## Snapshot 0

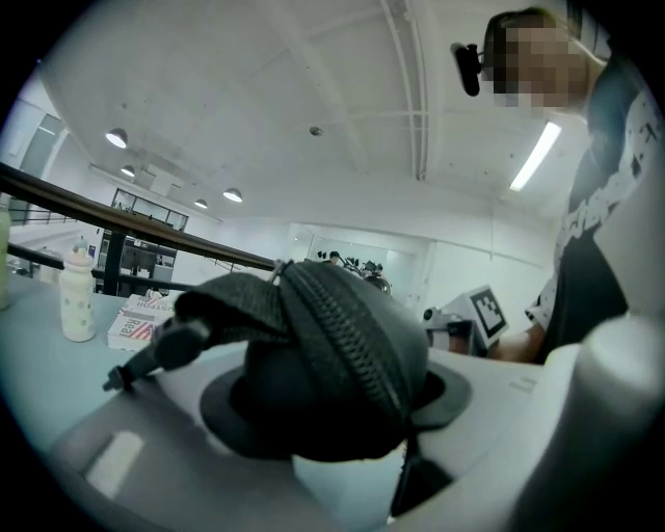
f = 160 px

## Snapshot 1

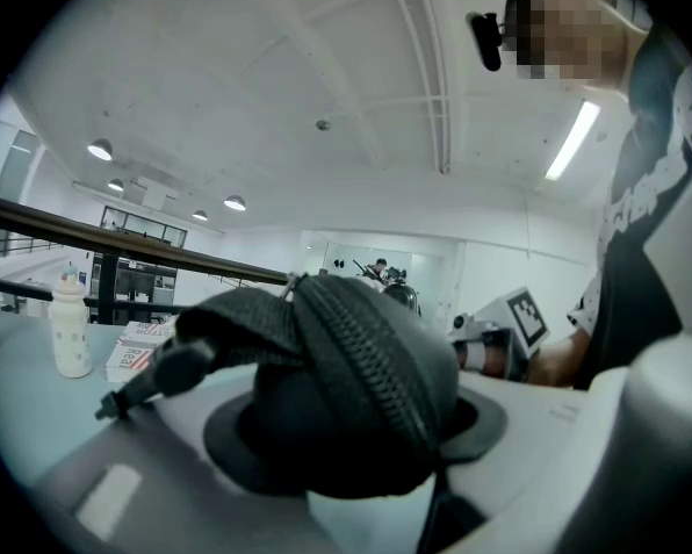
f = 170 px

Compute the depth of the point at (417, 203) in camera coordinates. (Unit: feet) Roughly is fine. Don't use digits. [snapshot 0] nine feet
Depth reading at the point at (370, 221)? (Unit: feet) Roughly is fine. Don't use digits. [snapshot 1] eleven feet
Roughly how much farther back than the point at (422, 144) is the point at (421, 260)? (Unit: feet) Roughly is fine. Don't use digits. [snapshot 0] eight feet
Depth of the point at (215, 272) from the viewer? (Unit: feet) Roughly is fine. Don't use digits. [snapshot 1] two feet
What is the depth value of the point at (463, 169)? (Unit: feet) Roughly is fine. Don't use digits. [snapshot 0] seven feet
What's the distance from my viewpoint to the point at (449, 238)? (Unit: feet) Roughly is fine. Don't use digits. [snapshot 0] eight feet
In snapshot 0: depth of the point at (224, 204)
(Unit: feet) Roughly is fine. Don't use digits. sixteen feet
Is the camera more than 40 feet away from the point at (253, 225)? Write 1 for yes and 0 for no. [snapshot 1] 0
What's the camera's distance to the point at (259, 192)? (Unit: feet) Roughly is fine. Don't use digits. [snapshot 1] fifteen feet
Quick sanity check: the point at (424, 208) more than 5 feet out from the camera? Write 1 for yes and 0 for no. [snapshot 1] 1
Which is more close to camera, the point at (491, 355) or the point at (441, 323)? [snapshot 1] the point at (491, 355)
